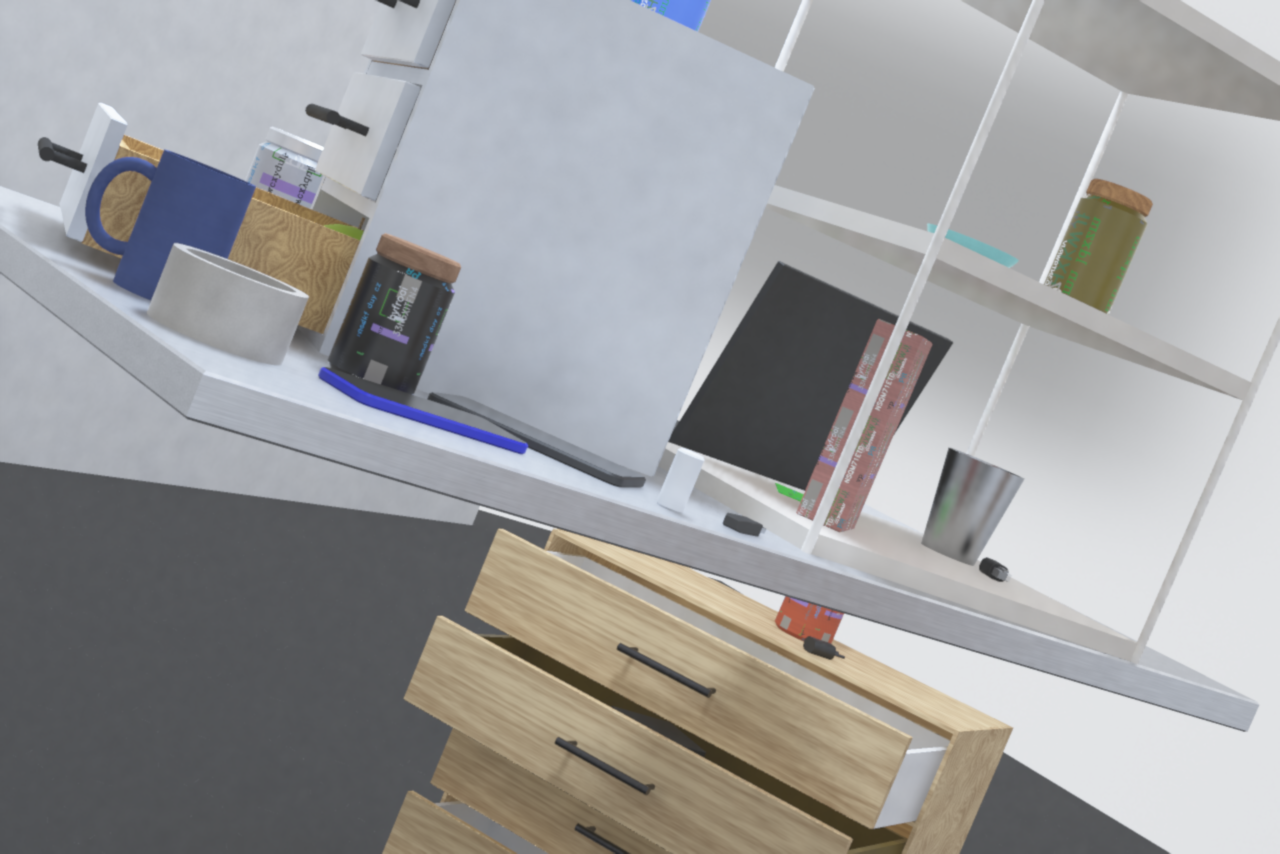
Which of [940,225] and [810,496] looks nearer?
[940,225]

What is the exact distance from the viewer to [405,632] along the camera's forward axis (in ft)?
16.11

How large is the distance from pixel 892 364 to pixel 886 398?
2.7 cm

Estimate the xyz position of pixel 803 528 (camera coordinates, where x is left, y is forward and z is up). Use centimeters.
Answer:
(-12.3, 150.2, -7.6)

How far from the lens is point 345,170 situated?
1.58 meters

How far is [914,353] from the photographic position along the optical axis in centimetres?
155.9

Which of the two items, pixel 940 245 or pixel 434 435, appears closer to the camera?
pixel 434 435

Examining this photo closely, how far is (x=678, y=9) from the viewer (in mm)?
1584

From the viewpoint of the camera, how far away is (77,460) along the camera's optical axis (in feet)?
16.96

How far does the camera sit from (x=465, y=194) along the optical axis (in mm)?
1490

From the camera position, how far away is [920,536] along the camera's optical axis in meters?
1.88

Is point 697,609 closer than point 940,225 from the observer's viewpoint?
No

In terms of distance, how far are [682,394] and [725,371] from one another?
0.775 feet

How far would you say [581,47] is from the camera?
1.49 m

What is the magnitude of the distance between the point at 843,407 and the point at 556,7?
381 mm

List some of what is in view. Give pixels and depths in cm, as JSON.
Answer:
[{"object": "phone", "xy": [547, 443], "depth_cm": 142.3}, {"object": "jar", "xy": [395, 314], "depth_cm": 136.8}]

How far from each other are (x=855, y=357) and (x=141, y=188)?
75.4 centimetres

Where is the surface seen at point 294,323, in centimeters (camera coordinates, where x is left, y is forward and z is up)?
(22.5, 129.9, 6.7)
